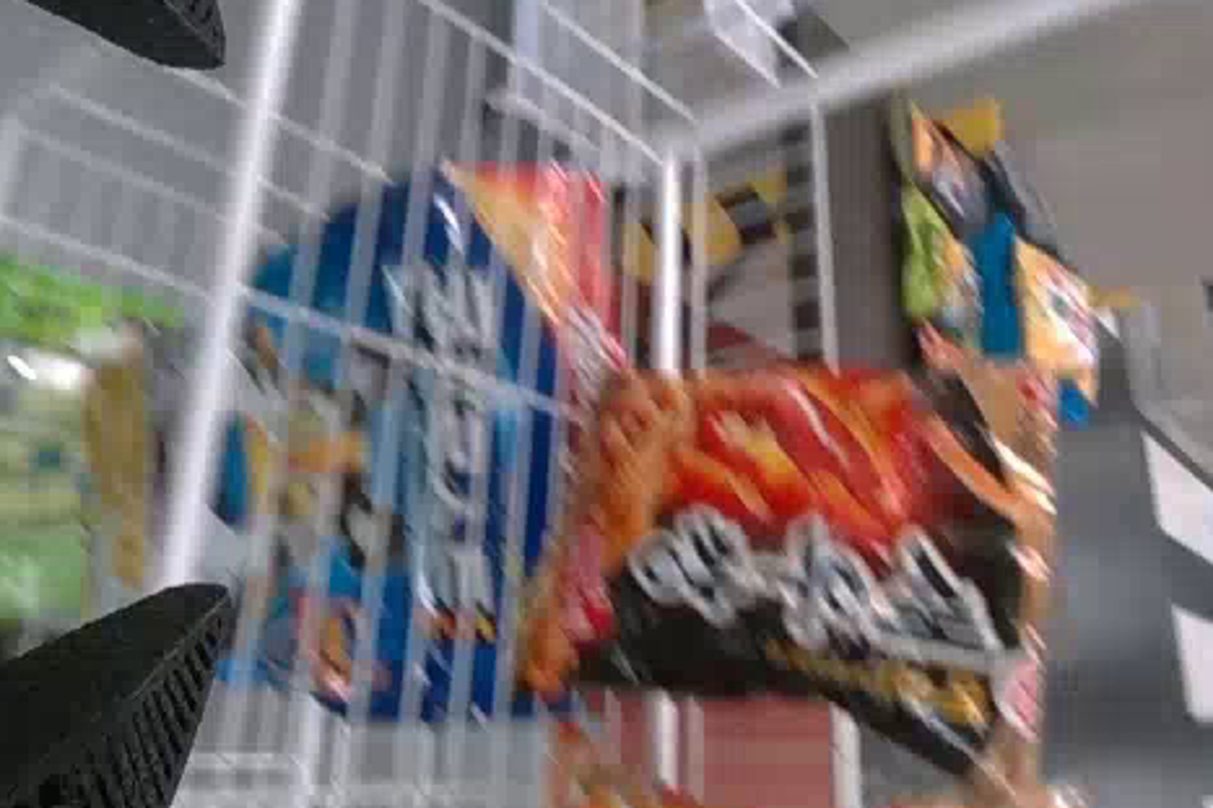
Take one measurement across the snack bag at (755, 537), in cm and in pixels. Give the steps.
True size ≈ 18.5 cm
Edge pixels: (573, 504), (1036, 589)
Size in pixels = sqrt((1036 - 573)^2 + (589 - 504)^2) = 471 px
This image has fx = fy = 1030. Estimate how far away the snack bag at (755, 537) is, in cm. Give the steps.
Depth = focal length * true size / size in pixels = 1030 * 18.5 / 471 = 40.5 cm
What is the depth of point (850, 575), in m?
0.38
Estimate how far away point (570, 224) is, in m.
0.53
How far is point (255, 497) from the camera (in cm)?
49.7
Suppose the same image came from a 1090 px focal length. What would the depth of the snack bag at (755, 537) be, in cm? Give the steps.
Depth = focal length * true size / size in pixels = 1090 * 18.5 / 471 = 42.8 cm
